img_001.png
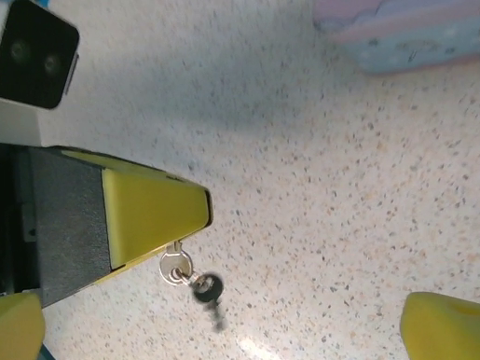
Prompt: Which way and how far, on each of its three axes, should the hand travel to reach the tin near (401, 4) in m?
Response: 0.086 to the right, then 0.069 up, then 0.122 forward

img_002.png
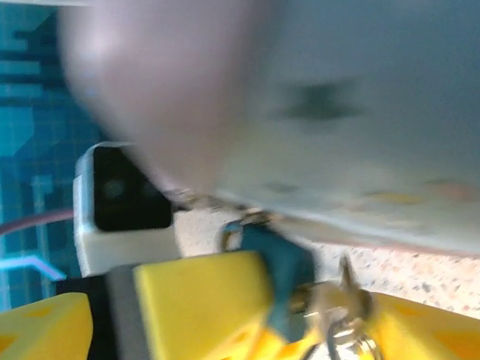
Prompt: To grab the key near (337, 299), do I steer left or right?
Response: right

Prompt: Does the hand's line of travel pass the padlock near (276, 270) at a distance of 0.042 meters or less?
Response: yes

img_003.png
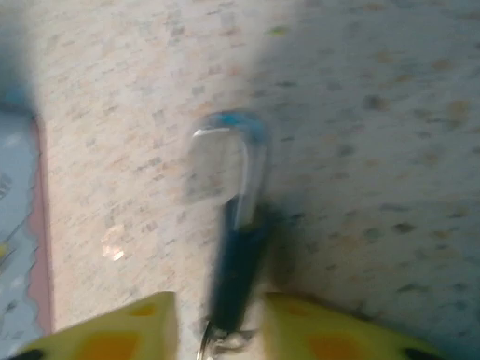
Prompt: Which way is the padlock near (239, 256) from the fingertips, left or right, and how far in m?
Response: 0.004 to the right

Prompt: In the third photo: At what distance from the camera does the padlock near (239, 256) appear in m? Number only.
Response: 0.090

